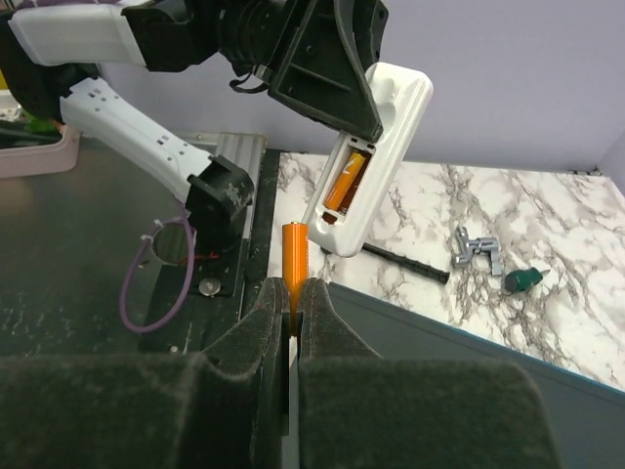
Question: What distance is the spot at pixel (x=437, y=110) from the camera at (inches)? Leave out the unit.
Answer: 29.7

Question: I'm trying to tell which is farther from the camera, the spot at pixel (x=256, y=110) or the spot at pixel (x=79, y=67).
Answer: spot at pixel (x=256, y=110)

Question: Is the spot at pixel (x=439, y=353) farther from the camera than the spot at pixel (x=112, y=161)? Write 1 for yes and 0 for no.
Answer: 0

